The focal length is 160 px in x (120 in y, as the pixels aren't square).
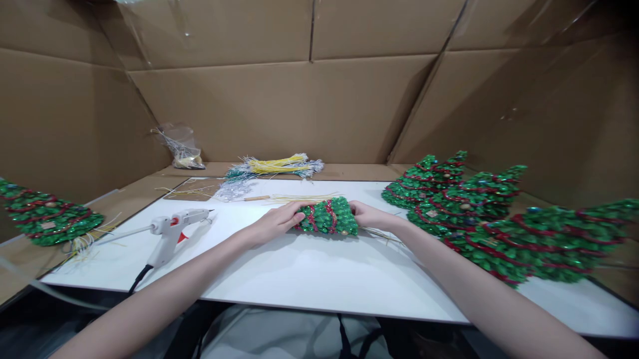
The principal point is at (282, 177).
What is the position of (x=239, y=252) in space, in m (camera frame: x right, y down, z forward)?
(-0.067, 0.156, 0.245)

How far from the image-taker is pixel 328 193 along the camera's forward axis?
0.47 meters

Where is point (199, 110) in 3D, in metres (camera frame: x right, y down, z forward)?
(-0.309, -0.338, 0.586)

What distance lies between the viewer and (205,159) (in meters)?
0.75

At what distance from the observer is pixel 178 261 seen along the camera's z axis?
280 mm

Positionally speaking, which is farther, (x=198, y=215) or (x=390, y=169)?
(x=390, y=169)

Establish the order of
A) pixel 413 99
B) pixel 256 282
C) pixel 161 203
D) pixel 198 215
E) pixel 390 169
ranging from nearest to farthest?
pixel 256 282 → pixel 198 215 → pixel 161 203 → pixel 413 99 → pixel 390 169

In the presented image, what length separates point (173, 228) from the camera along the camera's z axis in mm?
272

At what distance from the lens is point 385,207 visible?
1.316 feet

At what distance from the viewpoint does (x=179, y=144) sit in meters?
0.67

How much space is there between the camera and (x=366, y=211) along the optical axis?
283 millimetres

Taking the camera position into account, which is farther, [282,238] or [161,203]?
[161,203]

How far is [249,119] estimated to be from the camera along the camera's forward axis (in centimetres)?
61.0

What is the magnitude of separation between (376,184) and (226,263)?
49.5cm

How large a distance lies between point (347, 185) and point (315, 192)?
0.400 feet

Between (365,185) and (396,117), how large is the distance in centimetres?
33.2

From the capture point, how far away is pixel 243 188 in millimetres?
500

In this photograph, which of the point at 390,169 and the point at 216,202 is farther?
the point at 390,169

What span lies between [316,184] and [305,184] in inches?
1.47

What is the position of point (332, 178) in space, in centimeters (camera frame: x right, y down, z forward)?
(17.9, 0.1, 55.0)

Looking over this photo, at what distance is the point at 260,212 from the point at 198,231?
144mm

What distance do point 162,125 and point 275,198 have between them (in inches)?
24.49

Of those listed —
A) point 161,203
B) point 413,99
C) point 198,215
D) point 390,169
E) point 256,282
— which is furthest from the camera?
point 390,169
